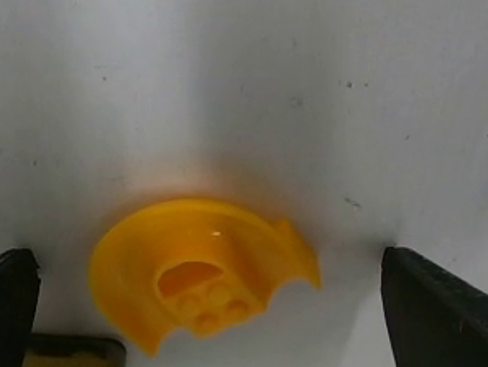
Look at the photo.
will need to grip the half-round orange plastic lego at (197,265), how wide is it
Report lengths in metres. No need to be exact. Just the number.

0.05

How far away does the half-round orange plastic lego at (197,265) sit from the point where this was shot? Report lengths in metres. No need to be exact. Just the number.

0.14

